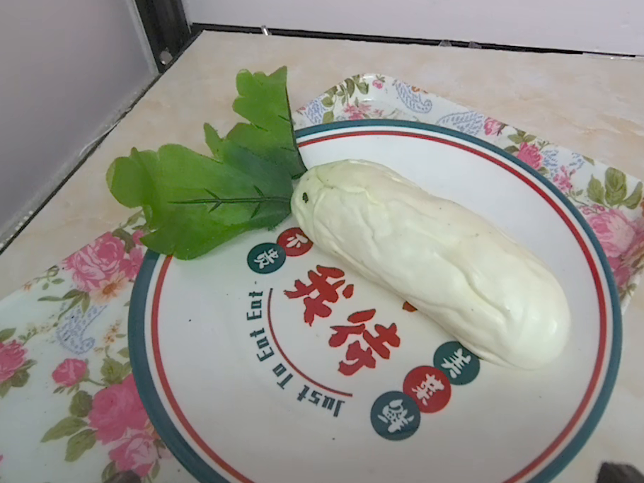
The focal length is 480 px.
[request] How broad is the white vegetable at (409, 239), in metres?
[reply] 0.039 metres.
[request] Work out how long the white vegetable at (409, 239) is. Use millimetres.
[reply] 120 millimetres.
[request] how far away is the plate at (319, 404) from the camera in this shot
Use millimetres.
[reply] 179 millimetres.
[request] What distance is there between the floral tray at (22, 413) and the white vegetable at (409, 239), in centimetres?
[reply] 16.3 centimetres.
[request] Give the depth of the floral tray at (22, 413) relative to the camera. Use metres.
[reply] 0.185 metres.
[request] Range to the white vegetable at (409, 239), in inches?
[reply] 7.0 inches.
